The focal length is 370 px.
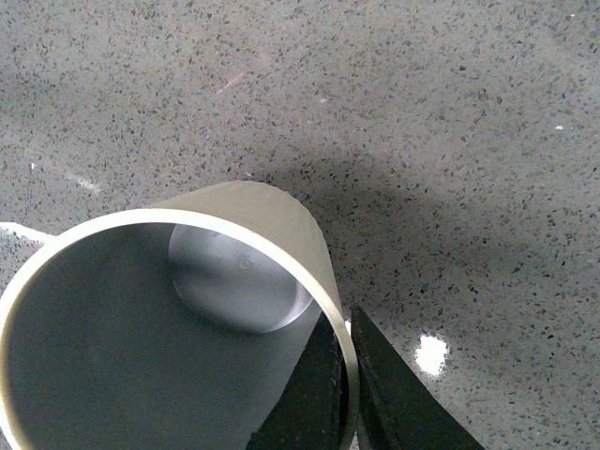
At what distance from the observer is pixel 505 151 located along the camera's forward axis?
7.09 inches

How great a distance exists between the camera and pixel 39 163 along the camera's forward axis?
0.23 metres

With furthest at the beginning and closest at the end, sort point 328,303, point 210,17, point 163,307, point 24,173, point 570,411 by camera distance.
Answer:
point 24,173
point 210,17
point 570,411
point 163,307
point 328,303

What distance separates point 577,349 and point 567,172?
8.4 cm

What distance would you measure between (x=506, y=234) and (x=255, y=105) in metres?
0.15

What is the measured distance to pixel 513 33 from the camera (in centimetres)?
18.0

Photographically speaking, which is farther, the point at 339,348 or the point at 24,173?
the point at 24,173

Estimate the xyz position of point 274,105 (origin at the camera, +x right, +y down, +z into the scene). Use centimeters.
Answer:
(-1.4, -6.7, 20.3)

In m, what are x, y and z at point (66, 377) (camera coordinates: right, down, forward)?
(-0.061, 0.038, 0.096)

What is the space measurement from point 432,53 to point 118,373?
0.641 ft

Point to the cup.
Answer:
(254, 201)

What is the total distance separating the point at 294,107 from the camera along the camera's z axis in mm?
200

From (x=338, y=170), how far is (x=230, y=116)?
6.8 cm

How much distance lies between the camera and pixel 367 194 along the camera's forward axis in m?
0.19

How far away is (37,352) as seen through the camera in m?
0.09

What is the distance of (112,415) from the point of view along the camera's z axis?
0.10m

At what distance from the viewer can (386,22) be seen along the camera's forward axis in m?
0.19

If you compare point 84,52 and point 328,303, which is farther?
point 84,52
